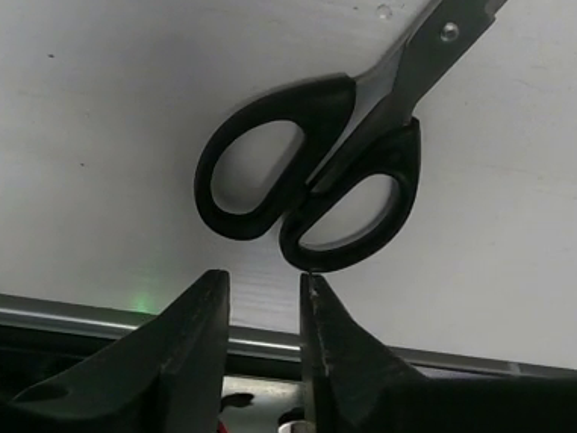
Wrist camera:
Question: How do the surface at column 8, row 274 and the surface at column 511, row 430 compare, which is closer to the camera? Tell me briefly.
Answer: The surface at column 511, row 430 is closer to the camera.

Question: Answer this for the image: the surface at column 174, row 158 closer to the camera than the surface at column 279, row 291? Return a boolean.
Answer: true

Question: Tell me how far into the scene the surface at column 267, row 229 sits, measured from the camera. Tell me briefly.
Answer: The depth is 0.186 m.

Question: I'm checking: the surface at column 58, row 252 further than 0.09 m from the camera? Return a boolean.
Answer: true

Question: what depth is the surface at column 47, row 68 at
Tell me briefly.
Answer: Looks like 0.156 m.

